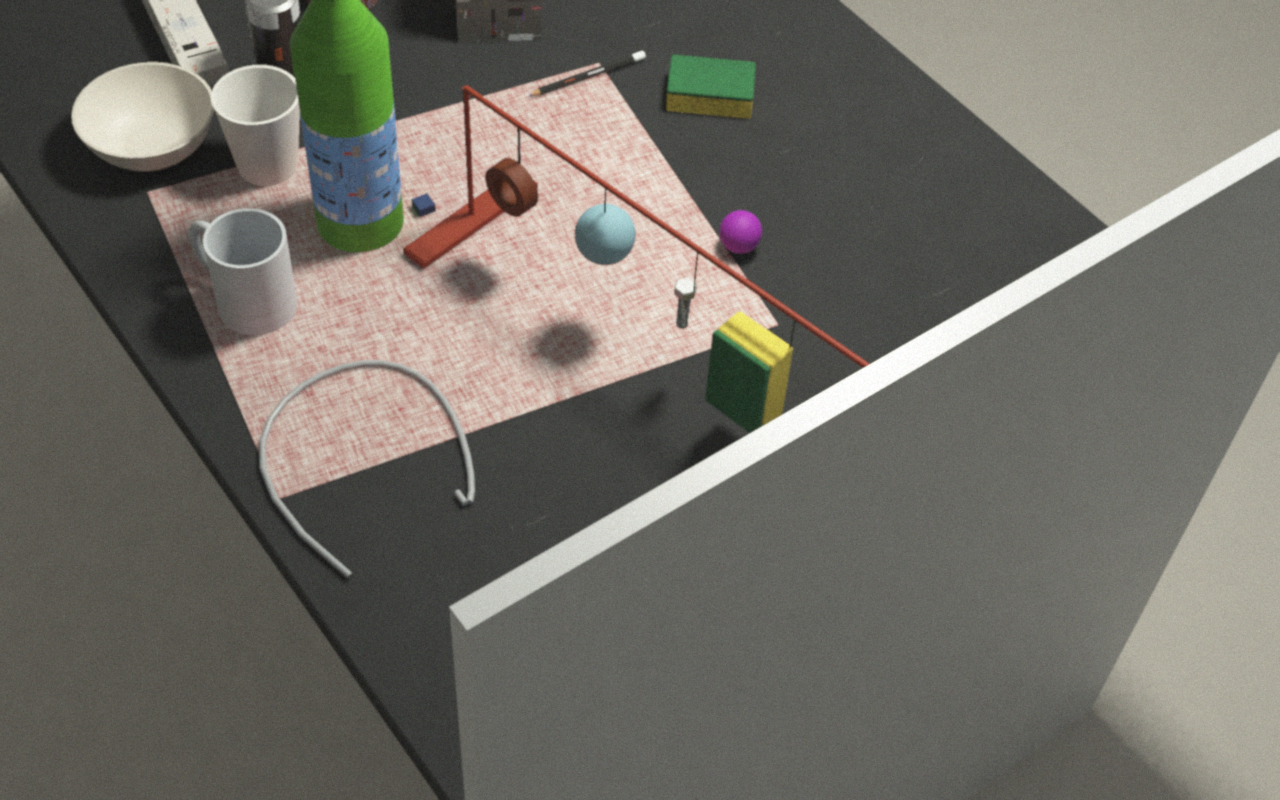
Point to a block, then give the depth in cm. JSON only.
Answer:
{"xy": [423, 205], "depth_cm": 175.0}

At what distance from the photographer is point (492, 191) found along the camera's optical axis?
165.2 cm

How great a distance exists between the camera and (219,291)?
63.60 inches

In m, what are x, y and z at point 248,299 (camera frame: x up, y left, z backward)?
(0.094, 0.365, -1.610)

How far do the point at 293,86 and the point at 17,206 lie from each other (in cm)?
118.6

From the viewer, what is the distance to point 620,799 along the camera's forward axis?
1.41 meters

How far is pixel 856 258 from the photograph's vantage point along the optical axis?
1.75 meters

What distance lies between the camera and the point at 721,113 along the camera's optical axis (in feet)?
6.12

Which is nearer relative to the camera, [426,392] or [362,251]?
[426,392]

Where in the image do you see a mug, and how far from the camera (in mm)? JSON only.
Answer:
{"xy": [253, 286], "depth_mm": 1597}

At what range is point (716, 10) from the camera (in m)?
1.98

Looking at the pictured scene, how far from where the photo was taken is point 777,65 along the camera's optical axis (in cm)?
192.5

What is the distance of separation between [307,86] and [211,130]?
11.82 inches

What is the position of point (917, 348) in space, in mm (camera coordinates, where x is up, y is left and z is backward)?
(36, -192, -1197)

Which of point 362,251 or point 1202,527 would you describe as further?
point 1202,527

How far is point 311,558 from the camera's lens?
4.924 feet

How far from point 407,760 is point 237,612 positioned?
0.32m

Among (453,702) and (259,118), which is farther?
(259,118)

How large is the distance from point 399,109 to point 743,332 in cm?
56.0
